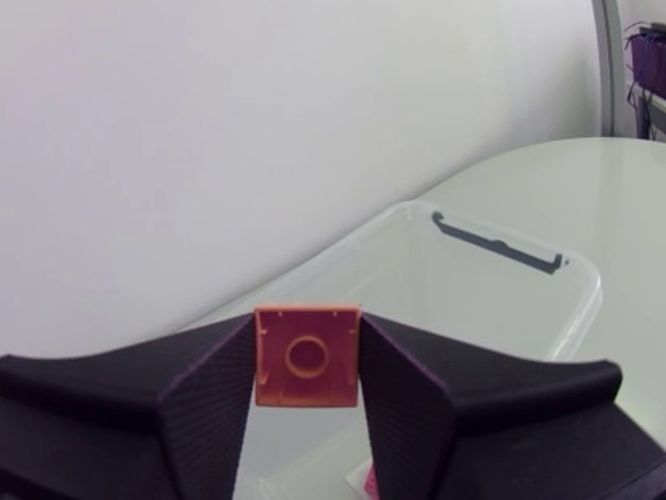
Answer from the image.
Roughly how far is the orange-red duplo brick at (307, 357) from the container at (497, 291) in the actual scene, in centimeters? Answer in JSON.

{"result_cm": 22.0}

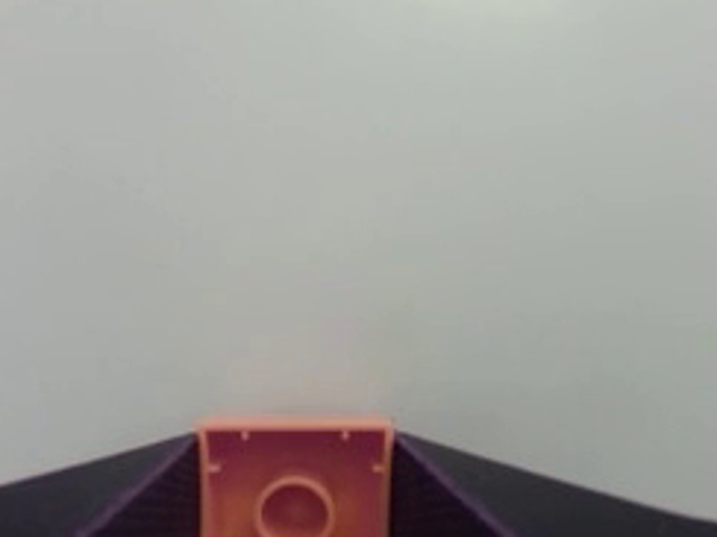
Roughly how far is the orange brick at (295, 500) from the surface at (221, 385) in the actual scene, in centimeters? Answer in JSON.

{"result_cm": 3.2}

